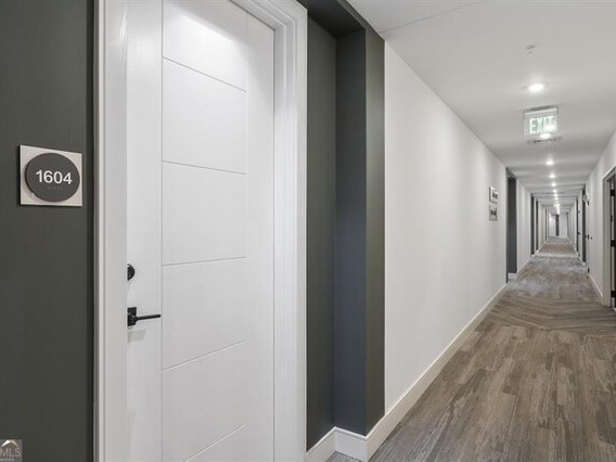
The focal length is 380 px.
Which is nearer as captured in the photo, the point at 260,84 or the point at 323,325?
the point at 260,84

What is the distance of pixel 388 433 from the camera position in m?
2.53

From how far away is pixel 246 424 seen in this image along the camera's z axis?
1836mm

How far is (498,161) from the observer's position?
7.17 metres

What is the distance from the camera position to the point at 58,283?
1.01 meters

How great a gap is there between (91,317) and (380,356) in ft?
6.01

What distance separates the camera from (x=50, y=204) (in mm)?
992

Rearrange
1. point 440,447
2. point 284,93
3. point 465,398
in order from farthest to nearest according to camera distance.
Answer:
1. point 465,398
2. point 440,447
3. point 284,93

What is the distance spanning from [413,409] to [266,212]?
2.02 meters

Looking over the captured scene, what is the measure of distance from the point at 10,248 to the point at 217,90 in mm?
1051

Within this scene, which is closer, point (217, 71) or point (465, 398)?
point (217, 71)

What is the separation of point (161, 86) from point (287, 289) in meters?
1.10

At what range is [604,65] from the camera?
117 inches

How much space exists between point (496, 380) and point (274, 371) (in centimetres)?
241

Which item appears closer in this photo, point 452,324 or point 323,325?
point 323,325

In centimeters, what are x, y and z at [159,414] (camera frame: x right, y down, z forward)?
(-57, 70, 143)

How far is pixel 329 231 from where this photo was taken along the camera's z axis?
2298mm

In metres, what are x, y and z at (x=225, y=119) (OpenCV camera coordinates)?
(-0.38, -0.50, 1.70)

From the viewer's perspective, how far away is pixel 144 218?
4.50ft

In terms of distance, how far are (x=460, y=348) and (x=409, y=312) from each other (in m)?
1.73

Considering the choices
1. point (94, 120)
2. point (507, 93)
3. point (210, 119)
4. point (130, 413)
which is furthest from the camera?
point (507, 93)

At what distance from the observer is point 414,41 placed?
102 inches

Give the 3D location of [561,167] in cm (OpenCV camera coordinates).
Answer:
(543, -136, 820)
